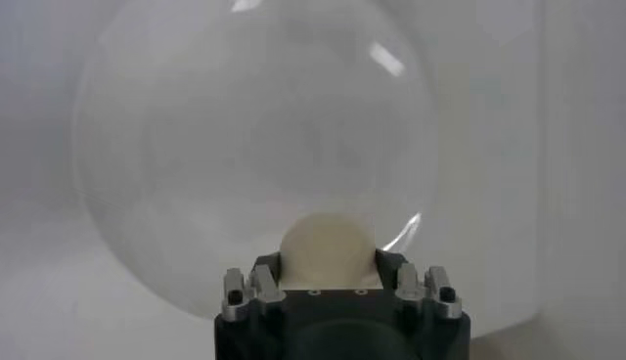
Question: The spot at (372, 328) or the spot at (330, 182): which one is nearer the camera?
Answer: The spot at (372, 328)

Question: distance from the spot at (174, 23) to the spot at (279, 95) (mm)?
Answer: About 96 mm

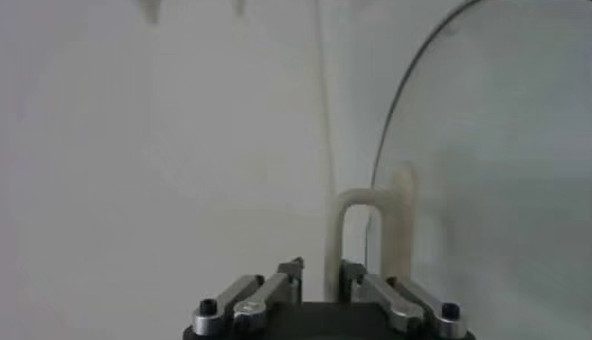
Question: distance from the spot at (237, 135) to the spot at (186, 239) (mm)?
Answer: About 164 mm

